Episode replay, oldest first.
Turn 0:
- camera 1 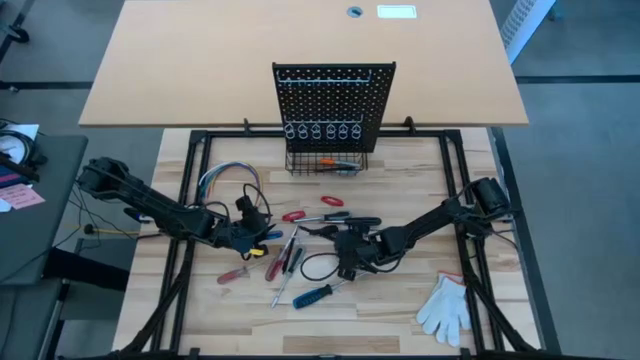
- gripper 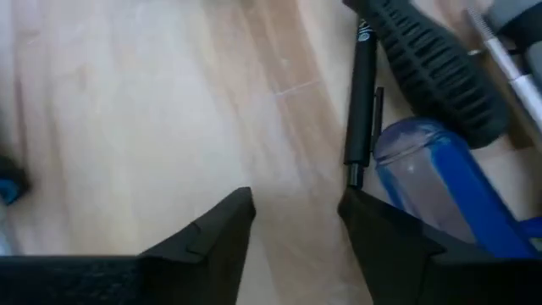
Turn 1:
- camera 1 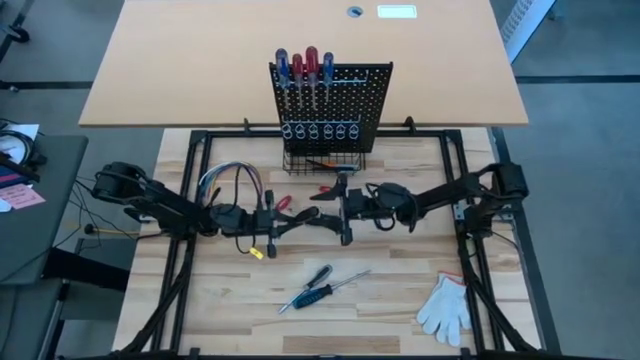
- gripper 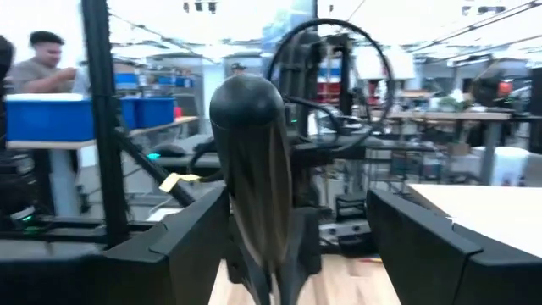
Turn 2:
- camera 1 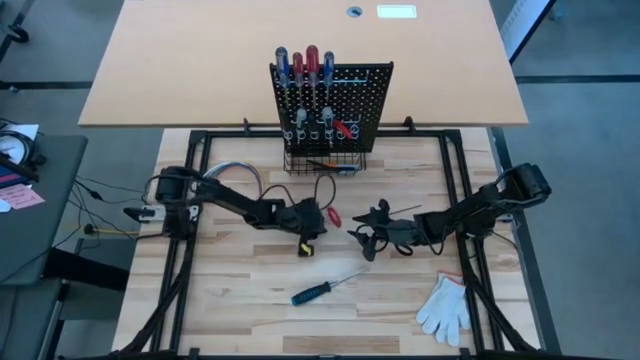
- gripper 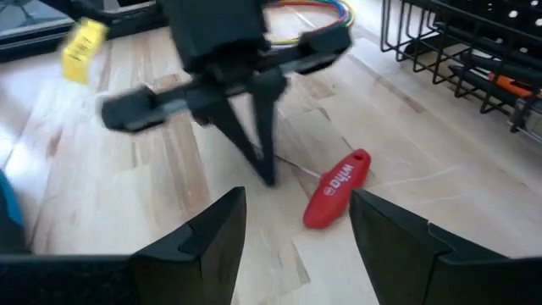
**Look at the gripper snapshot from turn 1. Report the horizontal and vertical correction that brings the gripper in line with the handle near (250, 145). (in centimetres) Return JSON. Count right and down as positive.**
{"right_cm": -2.0, "down_cm": -1.9}

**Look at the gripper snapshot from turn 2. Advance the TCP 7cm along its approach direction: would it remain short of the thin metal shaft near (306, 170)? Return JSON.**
{"value": true}

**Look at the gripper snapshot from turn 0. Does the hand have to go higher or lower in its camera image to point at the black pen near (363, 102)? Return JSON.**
{"value": "up"}

